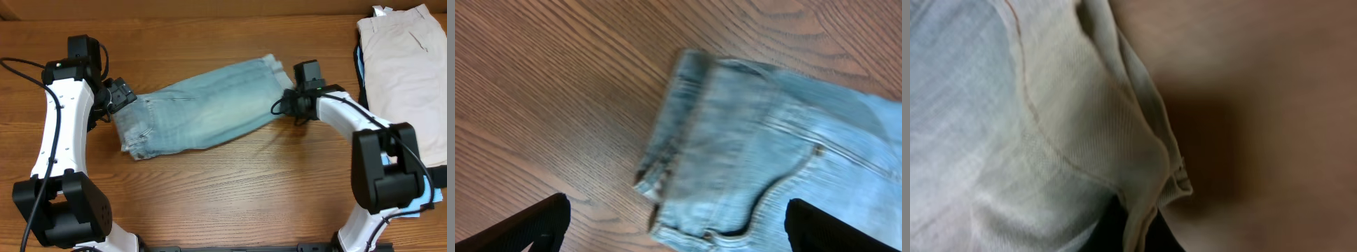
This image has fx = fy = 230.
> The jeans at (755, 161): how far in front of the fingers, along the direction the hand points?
12.8 centimetres
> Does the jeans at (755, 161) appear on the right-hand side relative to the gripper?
Yes
